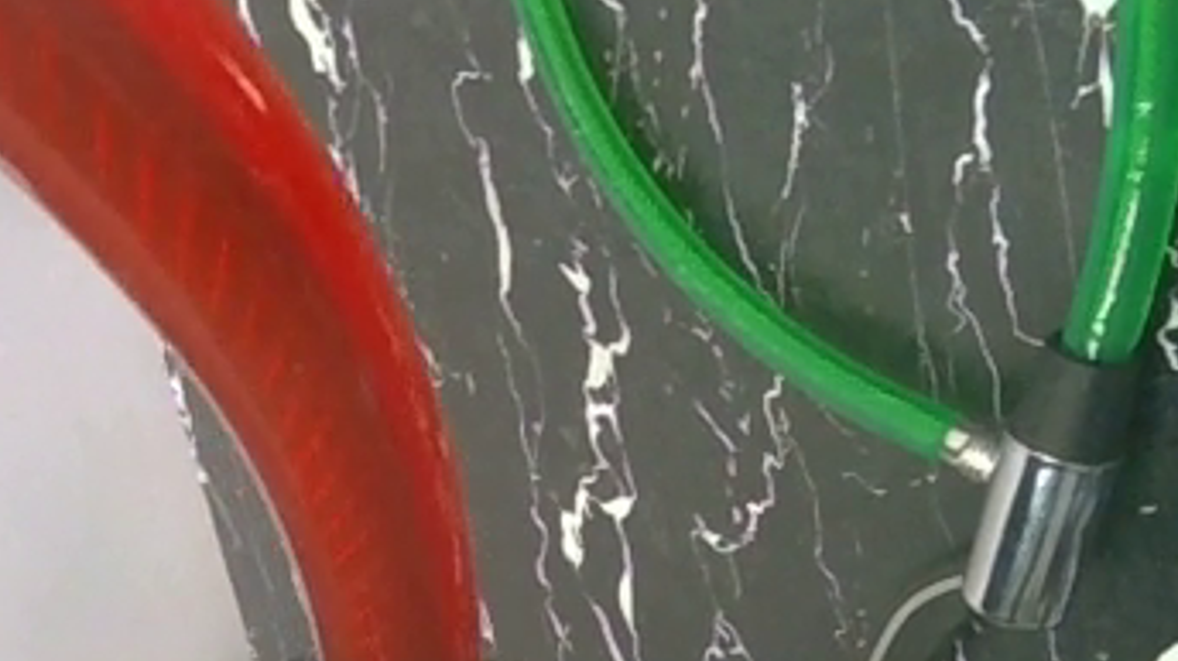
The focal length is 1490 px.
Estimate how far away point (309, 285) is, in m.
0.09
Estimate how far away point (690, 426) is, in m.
0.41
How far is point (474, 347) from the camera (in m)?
0.49
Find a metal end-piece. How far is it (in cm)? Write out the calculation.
Position in the image: (1063, 450)
Opposite edges: (993, 470), (1098, 510)
Size in pixels = sqrt((1098 - 993)^2 + (510 - 470)^2) = 112 px
Real size: about 2.0 cm
Depth = focal length * real size / size in pixels = 1490 * 2.0 / 112 = 26.6 cm
